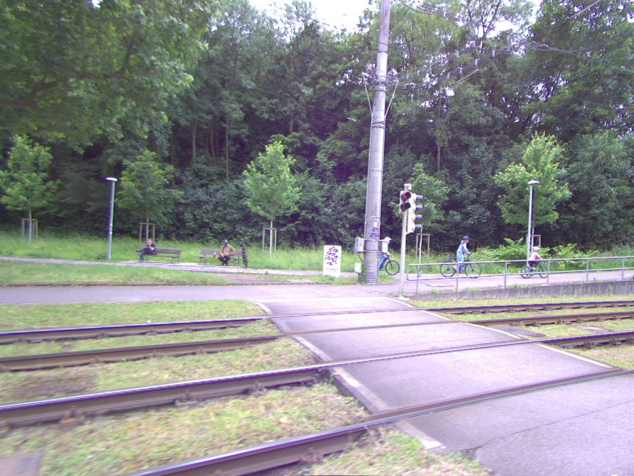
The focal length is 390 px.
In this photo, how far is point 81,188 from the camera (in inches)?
1258

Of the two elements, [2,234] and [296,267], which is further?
[2,234]

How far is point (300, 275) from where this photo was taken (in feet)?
46.5

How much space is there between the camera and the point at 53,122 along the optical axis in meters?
14.9

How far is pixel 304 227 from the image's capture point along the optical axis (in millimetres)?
30390

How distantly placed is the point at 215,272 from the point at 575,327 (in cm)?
1027

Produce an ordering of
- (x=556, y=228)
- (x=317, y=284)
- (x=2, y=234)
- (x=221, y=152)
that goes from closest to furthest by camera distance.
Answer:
(x=317, y=284) → (x=556, y=228) → (x=2, y=234) → (x=221, y=152)

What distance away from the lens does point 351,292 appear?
35.9 ft

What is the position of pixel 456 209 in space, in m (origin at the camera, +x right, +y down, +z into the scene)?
(9.64, -1.88, 26.40)

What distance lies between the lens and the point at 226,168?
3545 cm

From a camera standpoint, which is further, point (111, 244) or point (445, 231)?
point (445, 231)

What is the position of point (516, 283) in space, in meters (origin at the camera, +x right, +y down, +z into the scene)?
(6.89, 1.52, 13.10)

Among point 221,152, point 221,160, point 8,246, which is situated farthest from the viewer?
point 221,152

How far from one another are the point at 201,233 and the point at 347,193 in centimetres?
1226

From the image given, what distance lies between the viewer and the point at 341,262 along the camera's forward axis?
18.2 metres

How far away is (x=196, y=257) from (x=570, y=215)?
829 inches

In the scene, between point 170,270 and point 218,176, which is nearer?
point 170,270

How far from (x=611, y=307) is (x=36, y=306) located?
14358 millimetres

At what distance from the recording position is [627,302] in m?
12.3

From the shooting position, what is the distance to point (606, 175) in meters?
23.0

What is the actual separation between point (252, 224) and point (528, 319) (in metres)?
25.6

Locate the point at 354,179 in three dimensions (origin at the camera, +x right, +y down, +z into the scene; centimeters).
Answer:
(294, -433, 3023)

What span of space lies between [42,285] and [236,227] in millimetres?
21545
